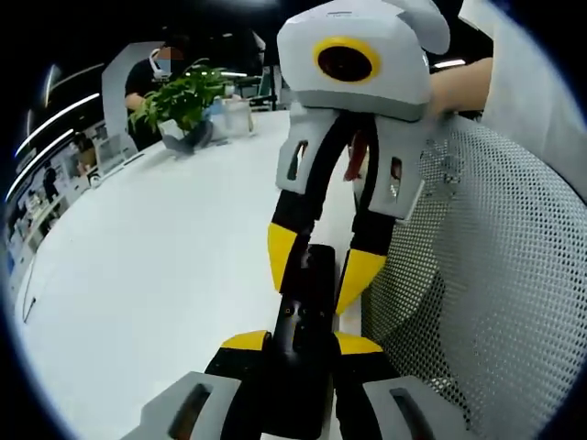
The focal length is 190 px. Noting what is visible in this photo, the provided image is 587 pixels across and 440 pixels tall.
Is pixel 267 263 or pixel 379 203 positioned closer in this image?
pixel 379 203

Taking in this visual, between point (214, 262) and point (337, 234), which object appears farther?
point (337, 234)

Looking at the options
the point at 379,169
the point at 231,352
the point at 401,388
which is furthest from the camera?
the point at 379,169

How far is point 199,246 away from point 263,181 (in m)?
0.155

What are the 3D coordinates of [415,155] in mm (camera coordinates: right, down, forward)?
(61, -45, 87)

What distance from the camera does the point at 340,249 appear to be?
19.0cm

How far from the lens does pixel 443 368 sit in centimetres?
9.4

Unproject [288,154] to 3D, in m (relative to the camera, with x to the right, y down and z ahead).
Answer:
(-0.010, -0.051, 0.112)

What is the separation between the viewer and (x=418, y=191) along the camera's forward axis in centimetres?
9.2

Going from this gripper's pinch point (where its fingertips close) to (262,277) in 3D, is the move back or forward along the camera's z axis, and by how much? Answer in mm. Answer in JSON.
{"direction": "forward", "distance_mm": 40}

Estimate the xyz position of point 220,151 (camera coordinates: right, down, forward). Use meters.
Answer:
(-0.228, -0.232, 0.457)

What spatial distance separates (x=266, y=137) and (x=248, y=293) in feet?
1.726

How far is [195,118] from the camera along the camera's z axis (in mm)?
467

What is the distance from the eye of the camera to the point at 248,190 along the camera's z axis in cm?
28.1

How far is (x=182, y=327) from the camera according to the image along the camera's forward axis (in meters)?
0.123

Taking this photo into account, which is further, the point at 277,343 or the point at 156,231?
the point at 156,231

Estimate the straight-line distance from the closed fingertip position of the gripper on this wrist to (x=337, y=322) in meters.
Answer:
0.029

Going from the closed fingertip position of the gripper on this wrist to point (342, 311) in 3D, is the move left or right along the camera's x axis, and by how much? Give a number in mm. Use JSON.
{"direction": "right", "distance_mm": 28}

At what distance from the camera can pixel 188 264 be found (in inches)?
6.79

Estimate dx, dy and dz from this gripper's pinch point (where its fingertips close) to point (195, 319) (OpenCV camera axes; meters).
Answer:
(-0.086, 0.017, 0.006)

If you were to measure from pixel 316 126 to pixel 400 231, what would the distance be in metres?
0.137

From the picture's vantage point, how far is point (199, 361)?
104 mm

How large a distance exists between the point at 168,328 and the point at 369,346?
15.3 cm

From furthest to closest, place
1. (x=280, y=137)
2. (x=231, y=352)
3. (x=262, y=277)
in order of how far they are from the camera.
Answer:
(x=280, y=137)
(x=262, y=277)
(x=231, y=352)

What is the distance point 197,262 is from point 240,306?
7.2 cm

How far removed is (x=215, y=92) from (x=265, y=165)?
1.337ft

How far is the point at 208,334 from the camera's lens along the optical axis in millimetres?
122
